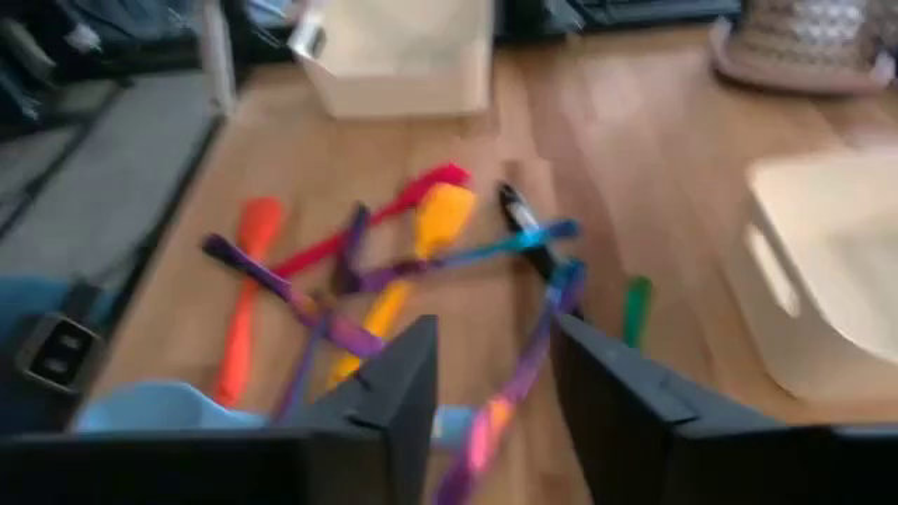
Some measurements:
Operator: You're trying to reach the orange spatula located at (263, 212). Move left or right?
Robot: left
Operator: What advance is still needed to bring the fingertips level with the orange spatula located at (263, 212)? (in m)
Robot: around 0.311 metres
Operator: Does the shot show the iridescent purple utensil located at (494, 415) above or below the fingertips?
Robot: below
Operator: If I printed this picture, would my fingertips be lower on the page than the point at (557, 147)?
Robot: yes
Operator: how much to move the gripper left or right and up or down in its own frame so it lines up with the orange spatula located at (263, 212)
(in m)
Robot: left by 0.193 metres / down by 0.058 metres
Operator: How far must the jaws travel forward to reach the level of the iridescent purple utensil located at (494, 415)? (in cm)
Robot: around 12.9 centimetres
